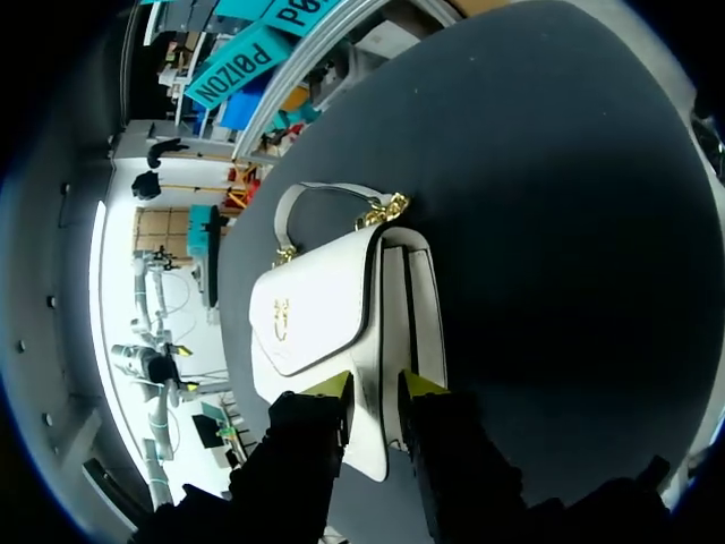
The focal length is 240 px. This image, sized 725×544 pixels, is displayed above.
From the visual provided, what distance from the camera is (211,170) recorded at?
268.8 cm

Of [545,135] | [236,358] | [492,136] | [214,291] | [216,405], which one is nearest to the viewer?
[545,135]

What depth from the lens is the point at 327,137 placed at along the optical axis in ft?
0.747

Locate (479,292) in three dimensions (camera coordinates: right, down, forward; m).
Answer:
(0.056, 0.006, 0.120)

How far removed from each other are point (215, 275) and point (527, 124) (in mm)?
1705

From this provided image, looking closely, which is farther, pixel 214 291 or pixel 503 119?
pixel 214 291

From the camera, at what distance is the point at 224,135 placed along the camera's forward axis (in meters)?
2.420

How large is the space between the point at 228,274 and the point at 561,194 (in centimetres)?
79.2

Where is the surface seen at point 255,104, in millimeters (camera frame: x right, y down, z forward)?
(-421, -619, 593)

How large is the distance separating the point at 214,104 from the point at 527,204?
3.087 feet

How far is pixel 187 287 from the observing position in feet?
8.056

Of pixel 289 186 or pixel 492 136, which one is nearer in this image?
pixel 492 136

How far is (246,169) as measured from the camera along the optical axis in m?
2.969

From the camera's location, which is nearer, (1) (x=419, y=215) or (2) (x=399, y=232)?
(2) (x=399, y=232)

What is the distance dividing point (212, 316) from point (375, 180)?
317.5 centimetres

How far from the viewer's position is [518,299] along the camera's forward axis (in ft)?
0.340

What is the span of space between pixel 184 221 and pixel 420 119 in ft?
12.004

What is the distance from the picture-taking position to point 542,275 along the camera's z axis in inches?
3.72

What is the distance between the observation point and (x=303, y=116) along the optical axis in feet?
5.371

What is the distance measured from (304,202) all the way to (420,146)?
6.48 inches

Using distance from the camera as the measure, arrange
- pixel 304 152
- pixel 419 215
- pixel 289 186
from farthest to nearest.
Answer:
pixel 289 186
pixel 304 152
pixel 419 215

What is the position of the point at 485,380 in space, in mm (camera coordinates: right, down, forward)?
(61, 55, 115)

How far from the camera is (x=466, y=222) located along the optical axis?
0.124m
